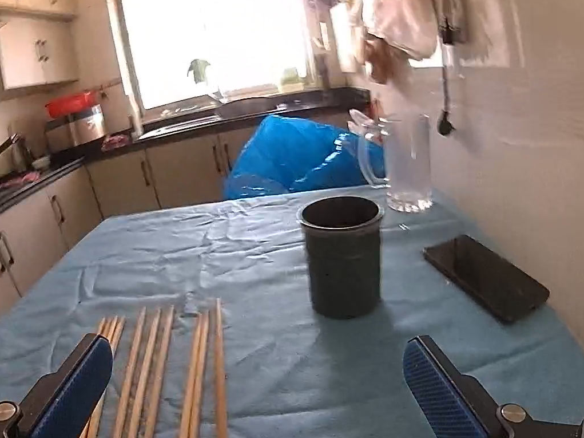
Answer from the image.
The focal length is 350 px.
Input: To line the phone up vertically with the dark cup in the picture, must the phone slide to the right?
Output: No
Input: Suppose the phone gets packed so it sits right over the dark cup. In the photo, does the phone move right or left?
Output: Left
